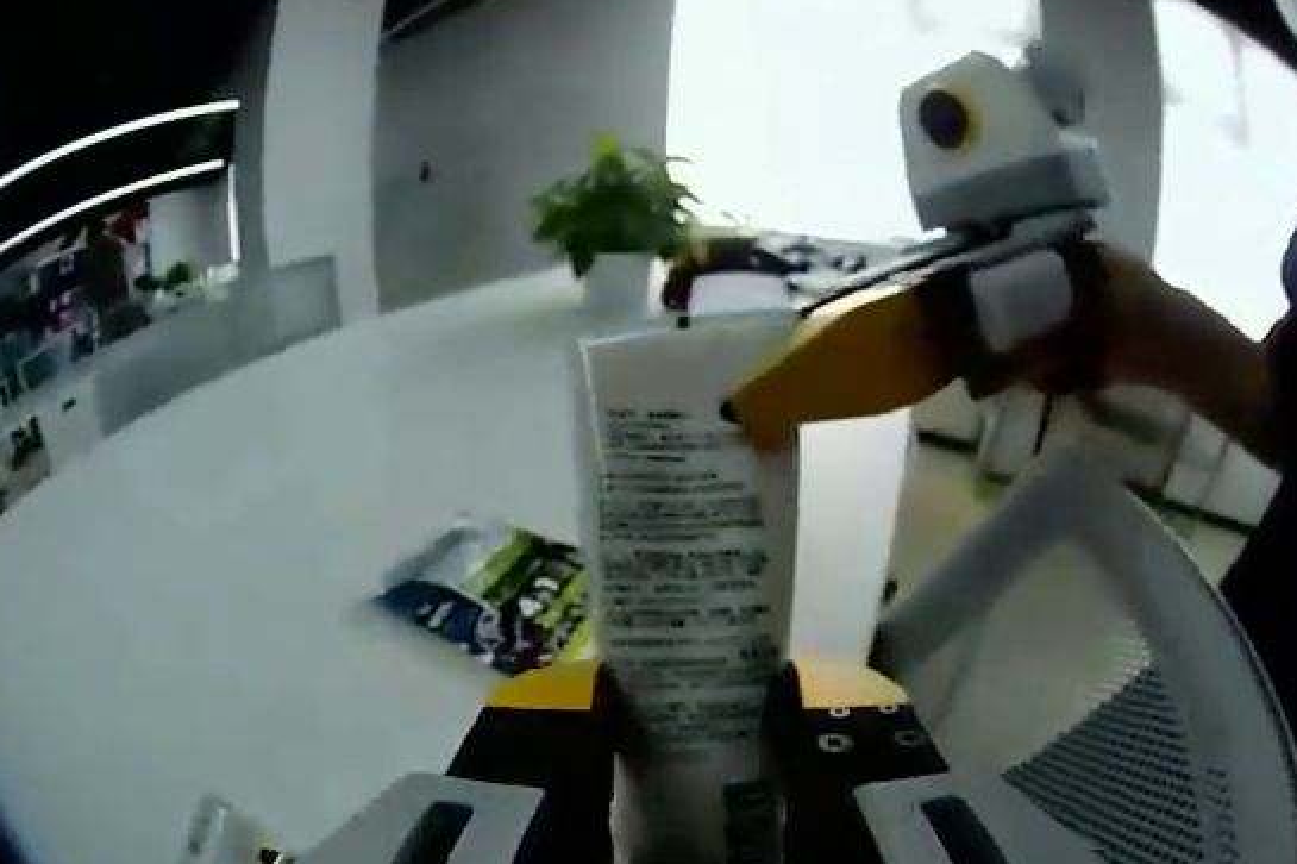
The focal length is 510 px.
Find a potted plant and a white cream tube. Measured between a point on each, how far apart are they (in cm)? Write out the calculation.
Potted plant: at (619, 215), depth ≈ 87.2 cm
White cream tube: at (688, 531), depth ≈ 11.0 cm
Difference in the image plane ≈ 46.5 cm
Depth difference = 87.2 − 11.0 = 76.2 cm
Distance = √(difference in the image plane² + depth difference²) = √(46.5² + 76.2²) = 89.3 cm
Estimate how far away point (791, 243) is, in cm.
141.0
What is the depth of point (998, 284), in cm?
10.0
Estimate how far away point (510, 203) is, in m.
2.442
